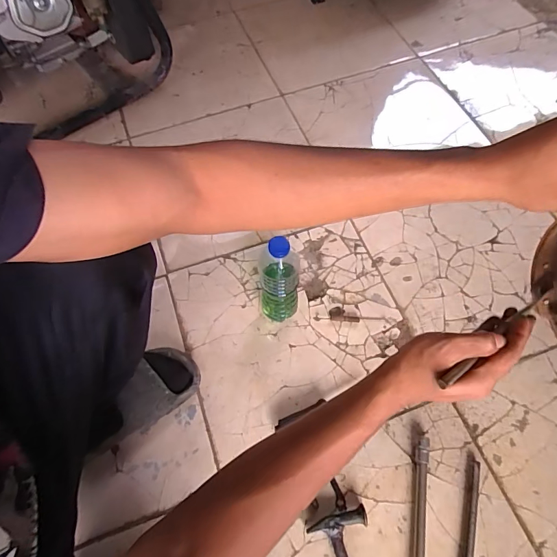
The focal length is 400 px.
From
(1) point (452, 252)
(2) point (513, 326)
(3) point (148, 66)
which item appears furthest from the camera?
(3) point (148, 66)

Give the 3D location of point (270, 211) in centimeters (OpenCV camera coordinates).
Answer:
(-0.7, -5.7, 34.0)

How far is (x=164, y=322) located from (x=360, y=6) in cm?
100.4

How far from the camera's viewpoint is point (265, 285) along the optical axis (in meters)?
0.621

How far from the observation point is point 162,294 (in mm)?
749

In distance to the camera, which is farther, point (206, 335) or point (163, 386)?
point (206, 335)

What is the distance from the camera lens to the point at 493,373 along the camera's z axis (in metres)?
0.356

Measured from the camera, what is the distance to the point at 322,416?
0.375 meters

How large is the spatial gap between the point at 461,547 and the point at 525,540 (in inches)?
3.69

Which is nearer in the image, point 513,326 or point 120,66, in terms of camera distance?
point 513,326

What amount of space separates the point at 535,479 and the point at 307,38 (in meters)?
1.089

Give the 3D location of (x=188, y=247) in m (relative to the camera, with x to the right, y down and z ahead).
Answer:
(-0.180, -0.061, 0.796)

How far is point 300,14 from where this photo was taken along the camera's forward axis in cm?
107.5

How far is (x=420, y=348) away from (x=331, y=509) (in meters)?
0.351

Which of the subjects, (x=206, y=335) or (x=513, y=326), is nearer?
(x=513, y=326)

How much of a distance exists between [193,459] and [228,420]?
8.0 cm

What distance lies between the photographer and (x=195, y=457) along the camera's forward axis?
2.076 feet

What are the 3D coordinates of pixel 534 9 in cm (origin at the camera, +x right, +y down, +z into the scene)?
(70.6, -74.4, 109.4)

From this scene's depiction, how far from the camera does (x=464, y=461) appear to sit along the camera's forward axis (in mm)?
616

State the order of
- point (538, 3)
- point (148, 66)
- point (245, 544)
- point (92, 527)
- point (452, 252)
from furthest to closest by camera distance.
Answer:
point (538, 3) → point (148, 66) → point (452, 252) → point (92, 527) → point (245, 544)

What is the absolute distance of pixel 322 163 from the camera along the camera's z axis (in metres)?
0.324

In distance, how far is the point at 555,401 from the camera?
2.154 feet

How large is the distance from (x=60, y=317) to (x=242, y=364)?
1.375 feet
